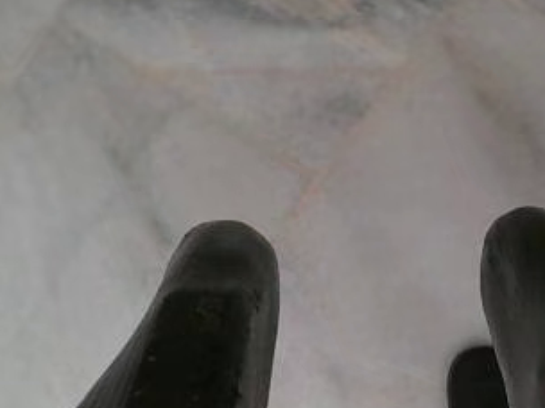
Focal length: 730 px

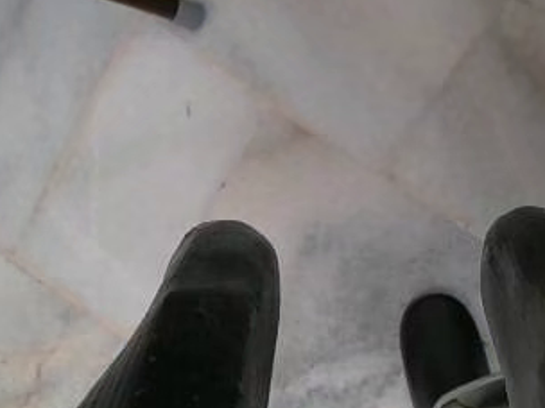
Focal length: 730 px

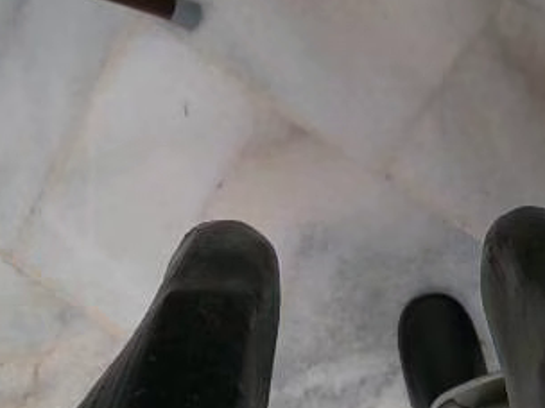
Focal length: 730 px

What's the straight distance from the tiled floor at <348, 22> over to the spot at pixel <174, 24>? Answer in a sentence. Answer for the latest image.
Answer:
The spot at pixel <174, 24> lies at a distance from the tiled floor at <348, 22> of about 6.3 in.
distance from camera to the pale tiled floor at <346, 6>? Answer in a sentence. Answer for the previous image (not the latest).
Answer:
The pale tiled floor at <346, 6> is at a depth of 26.2 in.
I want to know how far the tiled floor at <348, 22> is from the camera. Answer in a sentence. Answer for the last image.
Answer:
The tiled floor at <348, 22> lies at roughly 26.1 in from the camera.
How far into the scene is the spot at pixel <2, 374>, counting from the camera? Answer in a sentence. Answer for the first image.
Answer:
Relative to the camera, the spot at pixel <2, 374> sits at a depth of 29.1 in.
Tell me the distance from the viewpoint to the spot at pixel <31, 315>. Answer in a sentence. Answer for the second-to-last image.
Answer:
From the lens, the spot at pixel <31, 315> is about 27.6 in away.
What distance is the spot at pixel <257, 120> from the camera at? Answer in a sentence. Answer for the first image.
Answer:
In camera coordinates, the spot at pixel <257, 120> has a depth of 28.0 in.
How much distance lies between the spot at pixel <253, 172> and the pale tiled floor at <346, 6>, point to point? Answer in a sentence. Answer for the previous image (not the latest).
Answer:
The 3D distance between the spot at pixel <253, 172> and the pale tiled floor at <346, 6> comes to 6.8 in.
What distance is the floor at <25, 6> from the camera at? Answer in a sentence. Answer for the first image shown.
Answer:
From the lens, the floor at <25, 6> is about 30.9 in away.
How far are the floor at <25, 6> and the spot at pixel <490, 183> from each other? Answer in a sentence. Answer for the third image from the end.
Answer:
The vector from the floor at <25, 6> to the spot at pixel <490, 183> has a length of 19.9 in.
